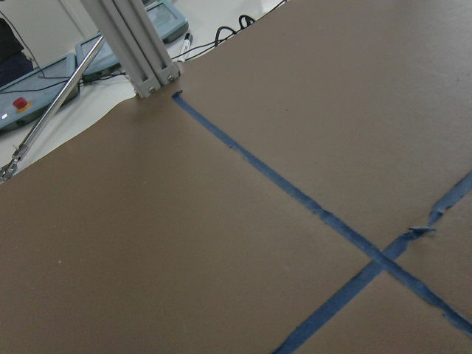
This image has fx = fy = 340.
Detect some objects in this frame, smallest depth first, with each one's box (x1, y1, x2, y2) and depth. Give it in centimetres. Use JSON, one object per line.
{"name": "blue tape strip", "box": [173, 91, 472, 337], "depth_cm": 21.3}
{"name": "blue tape strip", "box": [273, 229, 429, 354], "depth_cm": 22.3}
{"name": "blue tape strip", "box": [428, 171, 472, 226], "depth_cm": 23.5}
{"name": "aluminum extrusion post", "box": [81, 0, 180, 97], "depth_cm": 41.2}

